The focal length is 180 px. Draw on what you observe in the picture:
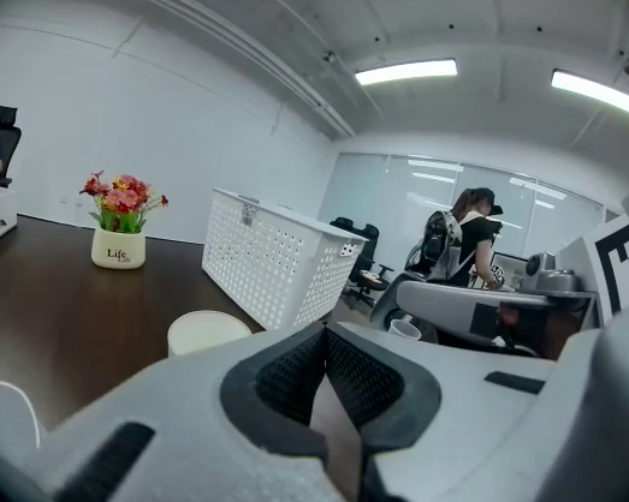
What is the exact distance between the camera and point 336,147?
3.277 m

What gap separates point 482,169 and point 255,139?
3.227m

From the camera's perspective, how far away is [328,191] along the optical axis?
132.07 inches

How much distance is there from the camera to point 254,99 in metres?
2.056

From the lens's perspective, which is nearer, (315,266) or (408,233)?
(315,266)

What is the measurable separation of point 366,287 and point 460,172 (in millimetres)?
2072

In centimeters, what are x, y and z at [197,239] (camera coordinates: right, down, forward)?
(-166.9, -13.8, 235.1)

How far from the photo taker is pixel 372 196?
2768 mm

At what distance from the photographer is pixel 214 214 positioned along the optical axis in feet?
1.268

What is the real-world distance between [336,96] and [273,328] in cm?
380.9

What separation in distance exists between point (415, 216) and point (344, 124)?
1997 mm

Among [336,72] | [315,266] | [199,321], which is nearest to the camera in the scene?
[199,321]

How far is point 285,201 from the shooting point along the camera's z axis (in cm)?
307.5

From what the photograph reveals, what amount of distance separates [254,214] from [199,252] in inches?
13.09

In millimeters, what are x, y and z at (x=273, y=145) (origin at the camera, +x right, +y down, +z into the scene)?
(-661, -1655, 2552)

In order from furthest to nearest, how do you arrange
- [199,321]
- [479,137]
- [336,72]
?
[336,72], [479,137], [199,321]

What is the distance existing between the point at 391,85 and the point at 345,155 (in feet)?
5.008

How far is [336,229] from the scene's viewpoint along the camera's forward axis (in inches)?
19.55

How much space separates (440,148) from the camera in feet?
6.683

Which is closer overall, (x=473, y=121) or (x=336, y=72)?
(x=473, y=121)

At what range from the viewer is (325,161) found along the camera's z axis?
10.896 feet

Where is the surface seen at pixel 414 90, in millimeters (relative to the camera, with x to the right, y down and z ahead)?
(1716, -2736, 2161)

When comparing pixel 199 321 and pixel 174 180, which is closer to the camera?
pixel 199 321
